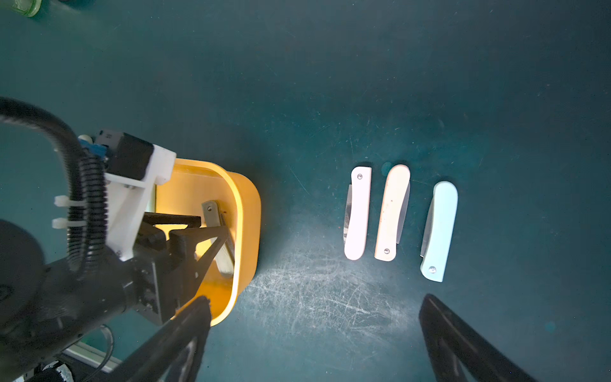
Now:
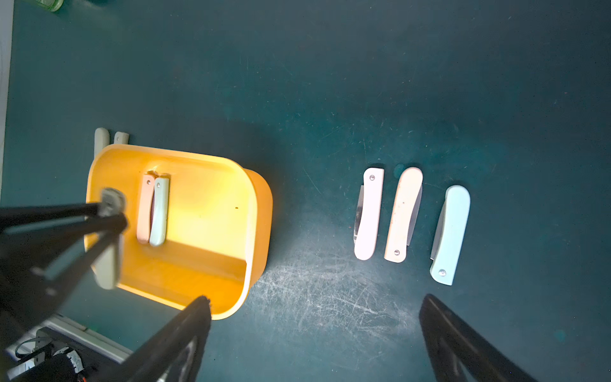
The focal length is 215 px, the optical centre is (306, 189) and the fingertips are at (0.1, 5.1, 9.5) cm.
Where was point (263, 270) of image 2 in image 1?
[253, 274]
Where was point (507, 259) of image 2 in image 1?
[496, 254]
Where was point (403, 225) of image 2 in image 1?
[393, 223]
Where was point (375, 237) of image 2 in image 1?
[365, 237]
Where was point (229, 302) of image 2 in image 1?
[219, 308]
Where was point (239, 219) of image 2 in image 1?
[227, 224]
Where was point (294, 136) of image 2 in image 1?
[281, 136]
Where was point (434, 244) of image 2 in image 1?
[424, 241]
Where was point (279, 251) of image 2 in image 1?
[269, 254]
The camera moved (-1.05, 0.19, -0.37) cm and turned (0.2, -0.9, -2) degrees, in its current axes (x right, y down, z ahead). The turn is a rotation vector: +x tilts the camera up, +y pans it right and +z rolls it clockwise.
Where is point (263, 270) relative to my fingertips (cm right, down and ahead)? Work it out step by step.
In image 1: (253, 274)
Lens distortion: small
With the camera's turn undone = (253, 274) rotated by (-0.2, 0.9, 2) degrees = (254, 273)
Parallax in x = 254 − 263 = -9 px, too small to triangulate
Depth by eye ≈ 27.1 cm
Right of the camera ≈ -5.5 cm
Down from the camera ≈ 9.6 cm
From the fingertips = (right, down, depth) − fingertips = (-5.5, 9.6, 27.1) − (0.1, 5.1, 9.5) = (-5.6, 4.5, 17.6) cm
Between the fingers? no
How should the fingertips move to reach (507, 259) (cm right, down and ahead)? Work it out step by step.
In image 1: (496, 254)
Lens distortion: small
With the camera's turn undone = (496, 254) rotated by (-0.2, 0.9, 2) degrees = (500, 262)
Parallax in x = 500 − 507 = -7 px, too small to triangulate
Depth by eye ≈ 21.7 cm
Right of the camera ≈ 20.4 cm
Down from the camera ≈ 6.7 cm
From the fingertips = (right, down, depth) − fingertips = (20.4, 6.7, 21.7) − (0.1, 5.1, 9.5) = (20.3, 1.6, 12.2) cm
Between the fingers? no
